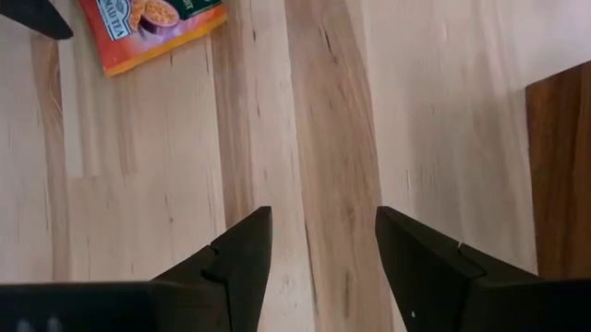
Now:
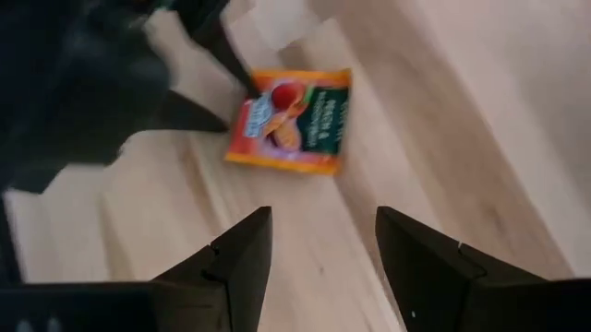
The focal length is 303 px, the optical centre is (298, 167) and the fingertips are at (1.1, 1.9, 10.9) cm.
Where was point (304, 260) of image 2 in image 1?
[154, 205]
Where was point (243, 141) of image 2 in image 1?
[117, 46]
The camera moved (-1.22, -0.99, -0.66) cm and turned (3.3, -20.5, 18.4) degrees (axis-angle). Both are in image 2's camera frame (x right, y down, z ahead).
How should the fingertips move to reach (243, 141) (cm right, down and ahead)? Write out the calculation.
Match in image 1: (117, 46)
Lens distortion: small, but there's too little parallax to triangulate reliably
Depth ~ 20.7 cm
Right of the camera = (x - centre x) * depth / focal length = (243 - 298) * 20.7 / 303 = -3.8 cm
Down from the camera = (y - centre y) * depth / focal length = (141 - 167) * 20.7 / 303 = -1.8 cm
Offset = (right, down, depth) - fingertips = (-3.8, -1.8, 20.7) - (1.1, 1.9, 10.9) = (-4.9, -3.7, 9.8) cm
If I closed now, would that point be between the fingertips? no
